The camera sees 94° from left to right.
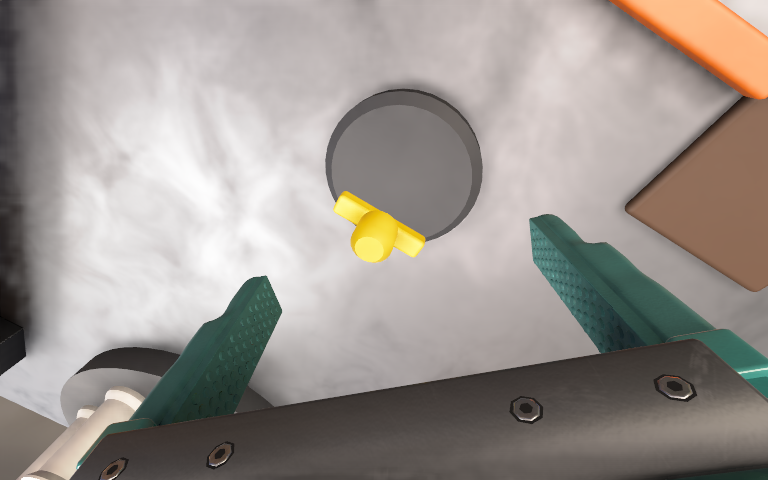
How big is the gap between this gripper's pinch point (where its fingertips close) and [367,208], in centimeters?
2.9

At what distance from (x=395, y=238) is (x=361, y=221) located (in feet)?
0.053

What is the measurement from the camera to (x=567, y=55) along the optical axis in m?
0.180

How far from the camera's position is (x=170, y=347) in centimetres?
36.9

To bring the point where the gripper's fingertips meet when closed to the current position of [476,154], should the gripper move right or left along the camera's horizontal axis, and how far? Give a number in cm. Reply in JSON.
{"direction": "right", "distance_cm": 4.6}

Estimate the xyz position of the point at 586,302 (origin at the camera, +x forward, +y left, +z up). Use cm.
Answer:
(10.1, -5.7, -1.8)

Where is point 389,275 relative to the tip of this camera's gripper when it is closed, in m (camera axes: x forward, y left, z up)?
(0.118, 0.001, -0.015)

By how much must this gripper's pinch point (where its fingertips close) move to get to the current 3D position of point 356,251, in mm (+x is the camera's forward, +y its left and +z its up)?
(-5, 17, 7)

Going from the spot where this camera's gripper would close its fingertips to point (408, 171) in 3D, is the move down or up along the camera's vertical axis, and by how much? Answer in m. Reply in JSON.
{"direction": "up", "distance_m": 0.052}

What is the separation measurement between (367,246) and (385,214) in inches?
0.72

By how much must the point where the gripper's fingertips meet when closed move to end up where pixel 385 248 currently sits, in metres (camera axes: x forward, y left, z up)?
(-0.008, 0.005, 0.008)

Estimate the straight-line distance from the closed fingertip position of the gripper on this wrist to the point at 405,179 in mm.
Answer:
77

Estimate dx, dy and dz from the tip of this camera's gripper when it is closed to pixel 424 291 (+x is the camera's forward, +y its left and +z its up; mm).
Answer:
(119, -25, -27)

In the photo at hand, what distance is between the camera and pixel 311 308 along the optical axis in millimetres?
303

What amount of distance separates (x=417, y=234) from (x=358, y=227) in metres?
0.031

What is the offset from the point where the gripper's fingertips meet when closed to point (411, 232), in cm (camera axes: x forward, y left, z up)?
(1.0, -0.7, 1.5)

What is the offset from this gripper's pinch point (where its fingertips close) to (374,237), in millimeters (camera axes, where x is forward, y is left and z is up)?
(-10, 9, 13)

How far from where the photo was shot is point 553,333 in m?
0.268

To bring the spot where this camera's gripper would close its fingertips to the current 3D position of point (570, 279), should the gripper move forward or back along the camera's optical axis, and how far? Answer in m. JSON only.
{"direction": "back", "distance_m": 0.044}

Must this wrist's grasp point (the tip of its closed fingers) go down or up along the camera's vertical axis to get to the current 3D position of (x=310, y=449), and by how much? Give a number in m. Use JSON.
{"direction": "down", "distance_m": 0.021}
